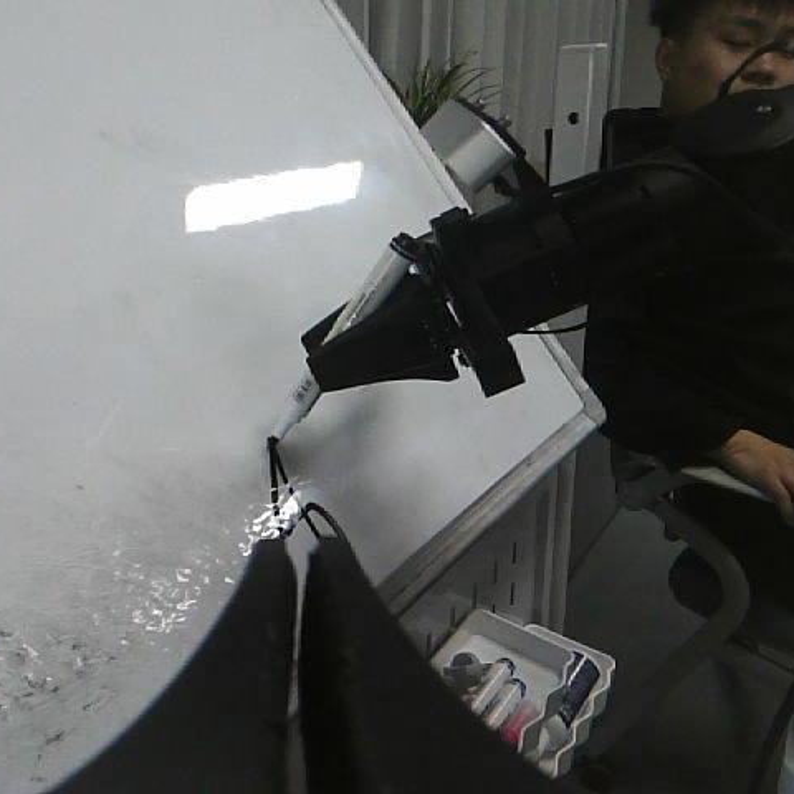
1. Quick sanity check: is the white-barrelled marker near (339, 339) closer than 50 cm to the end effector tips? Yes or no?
Yes.
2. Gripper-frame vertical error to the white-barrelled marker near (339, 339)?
6.1 cm down.
